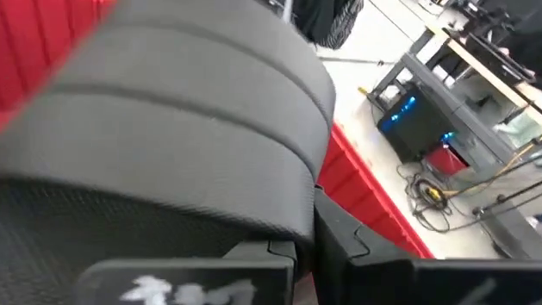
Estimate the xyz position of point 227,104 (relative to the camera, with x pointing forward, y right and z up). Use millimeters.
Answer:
(78, -12, 13)

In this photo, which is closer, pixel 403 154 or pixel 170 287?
pixel 170 287

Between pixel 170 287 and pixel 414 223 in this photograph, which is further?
pixel 414 223

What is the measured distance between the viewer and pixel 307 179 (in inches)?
3.45

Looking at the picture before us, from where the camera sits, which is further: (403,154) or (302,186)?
(403,154)

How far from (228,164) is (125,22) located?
5.6 centimetres

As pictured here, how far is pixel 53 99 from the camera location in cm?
7.1

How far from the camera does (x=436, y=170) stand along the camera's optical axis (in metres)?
2.458

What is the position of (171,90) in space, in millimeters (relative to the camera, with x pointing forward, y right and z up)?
(74, -26, 16)

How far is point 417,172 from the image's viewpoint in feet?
7.724

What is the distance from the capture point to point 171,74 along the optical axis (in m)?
0.076

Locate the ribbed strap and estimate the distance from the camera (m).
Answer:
[167,126], 0.071 m

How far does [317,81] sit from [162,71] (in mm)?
54

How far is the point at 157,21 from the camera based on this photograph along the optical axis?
85mm

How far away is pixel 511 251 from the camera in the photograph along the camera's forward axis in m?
2.041

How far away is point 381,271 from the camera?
0.044 m

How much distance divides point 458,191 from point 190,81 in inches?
112.76

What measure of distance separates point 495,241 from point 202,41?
2771mm
